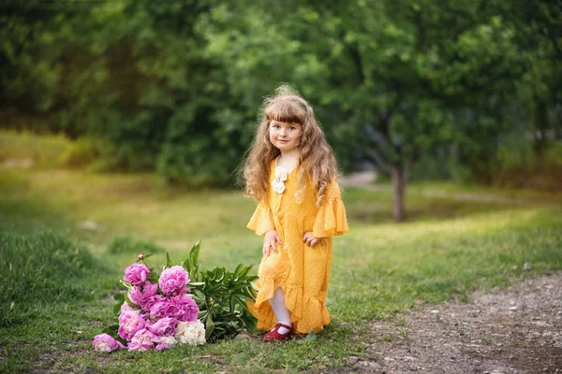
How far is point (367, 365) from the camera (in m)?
3.674
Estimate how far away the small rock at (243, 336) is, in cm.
416.8
